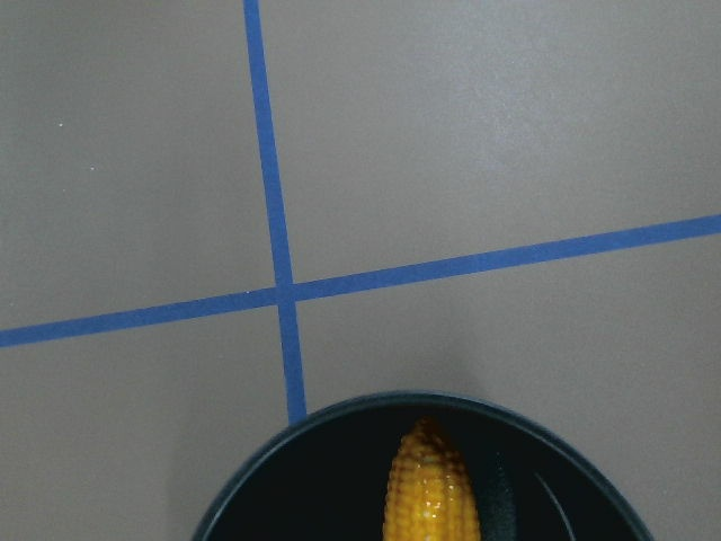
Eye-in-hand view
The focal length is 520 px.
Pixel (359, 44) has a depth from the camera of 31.6cm.
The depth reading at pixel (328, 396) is 26.9cm.
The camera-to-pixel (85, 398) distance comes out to 27.8cm.
